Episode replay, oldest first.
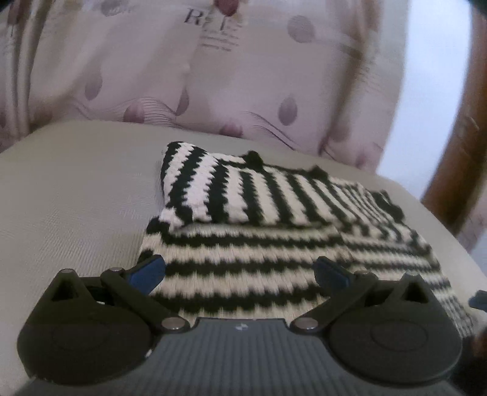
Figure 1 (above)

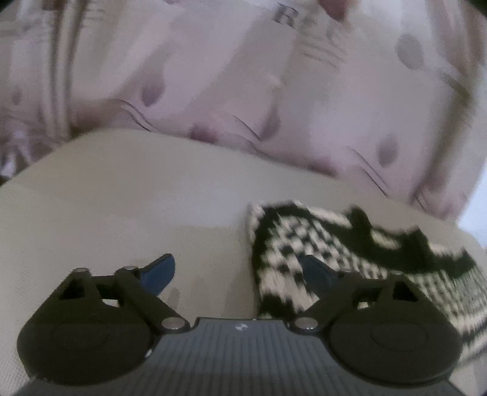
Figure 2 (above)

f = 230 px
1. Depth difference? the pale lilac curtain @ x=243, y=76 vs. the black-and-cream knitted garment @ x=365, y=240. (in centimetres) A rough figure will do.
The pale lilac curtain @ x=243, y=76 is 10 centimetres farther back.
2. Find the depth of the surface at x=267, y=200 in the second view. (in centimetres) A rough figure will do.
I'd say 33 centimetres.
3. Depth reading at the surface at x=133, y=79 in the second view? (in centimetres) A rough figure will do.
I'd say 39 centimetres.
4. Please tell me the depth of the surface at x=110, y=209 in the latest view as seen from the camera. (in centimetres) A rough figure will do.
24 centimetres or so.
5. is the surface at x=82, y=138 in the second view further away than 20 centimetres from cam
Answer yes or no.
Yes
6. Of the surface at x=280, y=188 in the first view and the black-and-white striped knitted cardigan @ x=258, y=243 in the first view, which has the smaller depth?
The black-and-white striped knitted cardigan @ x=258, y=243 in the first view, it seems.
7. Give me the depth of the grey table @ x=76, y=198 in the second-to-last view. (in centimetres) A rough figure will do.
That's 22 centimetres.
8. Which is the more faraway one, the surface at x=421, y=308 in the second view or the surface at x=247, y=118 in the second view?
The more distant is the surface at x=247, y=118 in the second view.
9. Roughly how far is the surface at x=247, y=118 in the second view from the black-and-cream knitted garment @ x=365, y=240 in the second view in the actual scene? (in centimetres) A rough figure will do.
About 30 centimetres apart.
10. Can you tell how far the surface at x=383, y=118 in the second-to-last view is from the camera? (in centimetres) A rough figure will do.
Roughly 58 centimetres from the viewpoint.
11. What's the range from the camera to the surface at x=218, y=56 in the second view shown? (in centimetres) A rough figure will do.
Its depth is about 36 centimetres.
